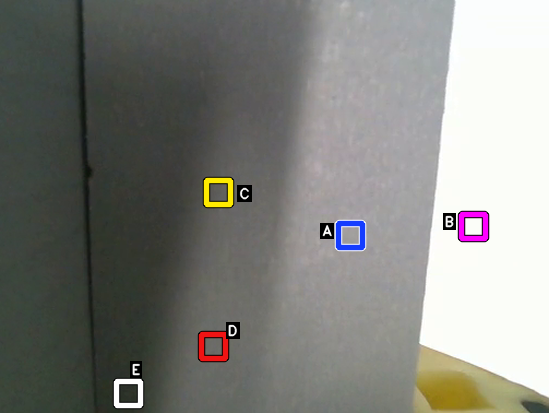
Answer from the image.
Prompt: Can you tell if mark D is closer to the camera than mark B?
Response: Yes.

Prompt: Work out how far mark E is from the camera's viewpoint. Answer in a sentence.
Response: It's roughly 49 mm from the lens.

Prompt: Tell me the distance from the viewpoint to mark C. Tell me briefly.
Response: 43 mm or so.

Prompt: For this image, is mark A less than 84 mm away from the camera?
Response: Yes.

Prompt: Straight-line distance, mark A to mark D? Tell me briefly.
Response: approx 19 mm

